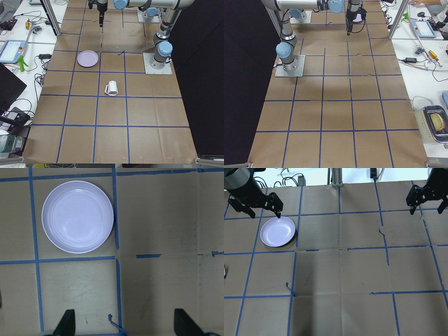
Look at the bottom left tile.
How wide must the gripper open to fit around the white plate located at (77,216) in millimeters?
200 mm
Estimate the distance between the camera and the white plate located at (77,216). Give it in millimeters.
469 mm
